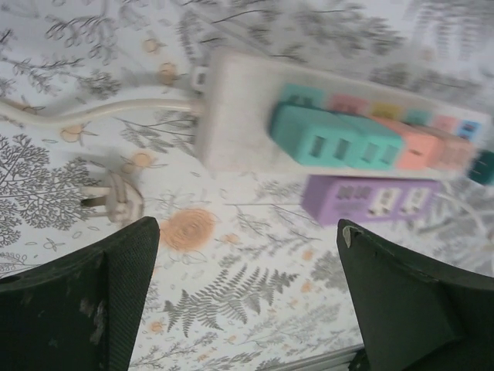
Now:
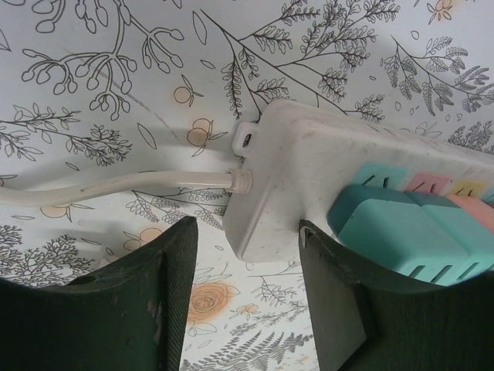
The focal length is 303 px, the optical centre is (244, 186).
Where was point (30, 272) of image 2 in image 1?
[55, 189]
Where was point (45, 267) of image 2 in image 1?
[66, 185]
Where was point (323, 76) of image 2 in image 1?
[251, 29]
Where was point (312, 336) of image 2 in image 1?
[296, 276]
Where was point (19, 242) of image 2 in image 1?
[47, 162]
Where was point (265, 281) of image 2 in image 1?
[240, 210]
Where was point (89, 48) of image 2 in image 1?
[86, 13]
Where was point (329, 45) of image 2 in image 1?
[250, 5]
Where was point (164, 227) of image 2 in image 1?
[150, 153]
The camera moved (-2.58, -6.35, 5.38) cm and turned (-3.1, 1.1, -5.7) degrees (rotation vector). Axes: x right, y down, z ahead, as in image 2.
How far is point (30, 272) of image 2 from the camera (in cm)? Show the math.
Match in image 1: (55, 189)
Lens distortion: small
Corrected for the turn = (55, 189) rotated by (3.1, -1.1, 5.7) degrees = (48, 153)
Parallax in y = 153 - 272 = -119 px
Pixels from centre = 153 - 186 = -33 px
Depth = (focal length * move down - pixels from centre * move ahead) / parallax = (303 * (-6.35) - (-33) * 5.38) / (-119) = (-1924.05 - (-177.54)) / (-119) = -1746.51 / (-119) = 14.7 cm
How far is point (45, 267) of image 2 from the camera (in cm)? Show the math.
Match in image 1: (66, 185)
Lens distortion: small
Corrected for the turn = (66, 185) rotated by (3.1, -1.1, 5.7) degrees = (59, 150)
Parallax in y = 150 - 267 = -117 px
Pixels from centre = 150 - 186 = -36 px
Depth = (focal length * move down - pixels from centre * move ahead) / parallax = (303 * (-6.35) - (-36) * 5.38) / (-117) = (-1924.05 - (-193.68)) / (-117) = -1730.37 / (-117) = 14.8 cm
